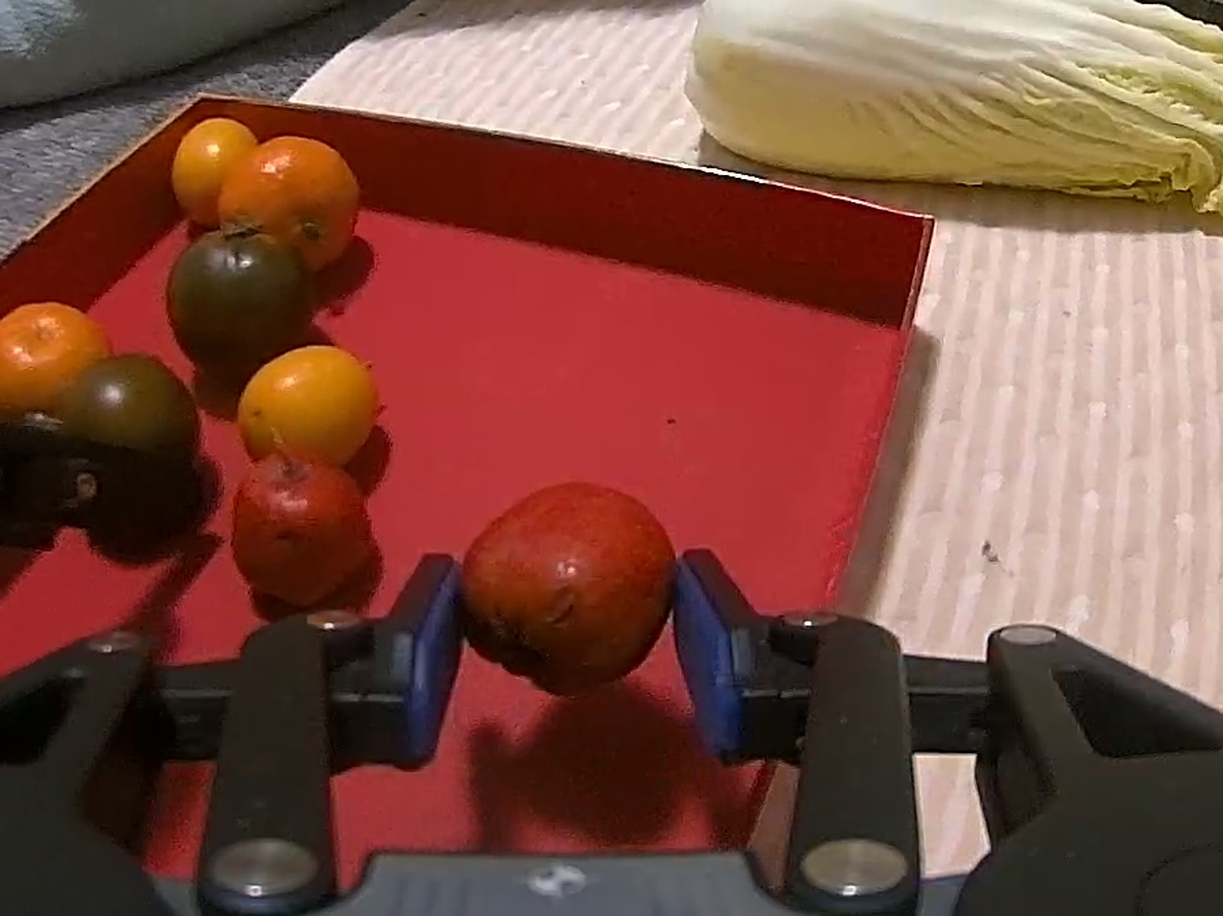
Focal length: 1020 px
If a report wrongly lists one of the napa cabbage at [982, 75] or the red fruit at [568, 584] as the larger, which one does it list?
the red fruit
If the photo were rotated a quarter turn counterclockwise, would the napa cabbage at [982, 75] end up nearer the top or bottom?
top
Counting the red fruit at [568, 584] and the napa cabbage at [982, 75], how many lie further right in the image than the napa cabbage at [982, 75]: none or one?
none
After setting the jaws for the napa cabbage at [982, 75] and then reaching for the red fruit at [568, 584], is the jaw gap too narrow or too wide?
too wide
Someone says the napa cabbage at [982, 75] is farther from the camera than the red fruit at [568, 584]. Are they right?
yes
